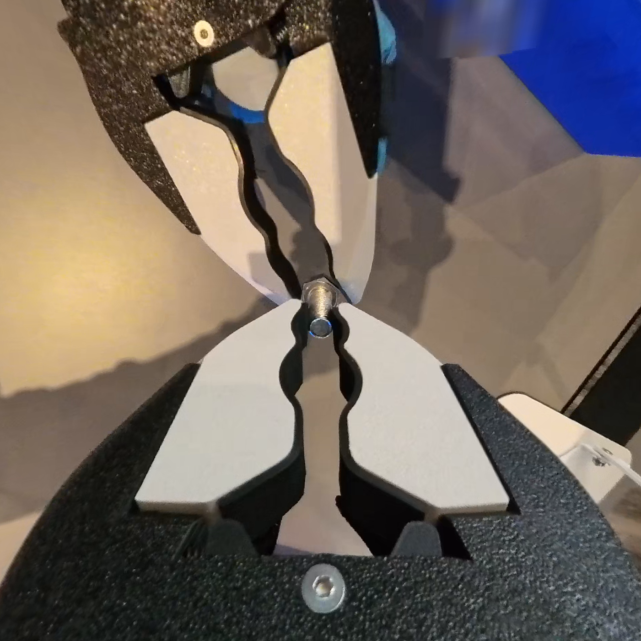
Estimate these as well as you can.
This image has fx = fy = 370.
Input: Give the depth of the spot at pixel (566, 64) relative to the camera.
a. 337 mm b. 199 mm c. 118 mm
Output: b. 199 mm
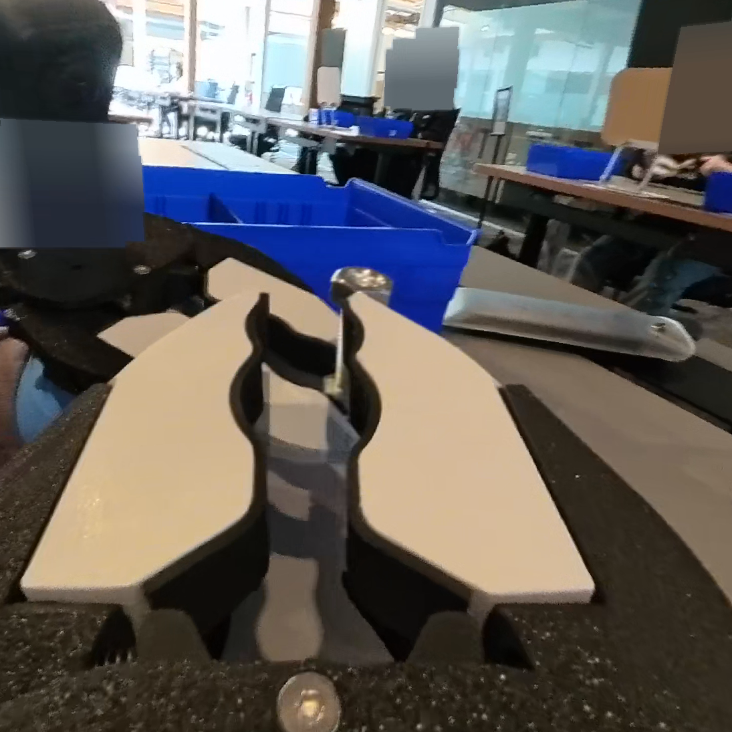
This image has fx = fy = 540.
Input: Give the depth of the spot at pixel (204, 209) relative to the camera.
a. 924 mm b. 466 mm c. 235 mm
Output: b. 466 mm
